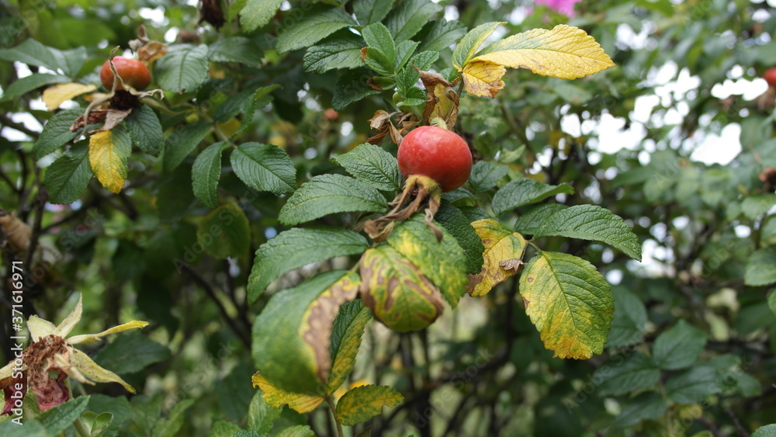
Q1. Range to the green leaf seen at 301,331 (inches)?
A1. approximately 6.7 in

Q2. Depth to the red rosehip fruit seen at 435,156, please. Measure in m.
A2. approximately 0.210 m

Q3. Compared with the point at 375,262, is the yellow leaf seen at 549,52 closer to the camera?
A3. no

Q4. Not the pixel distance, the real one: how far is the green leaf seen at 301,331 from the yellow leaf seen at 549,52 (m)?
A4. approximately 0.126 m

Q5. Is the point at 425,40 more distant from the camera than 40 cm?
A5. no

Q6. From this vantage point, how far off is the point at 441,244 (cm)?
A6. approximately 19.4 cm

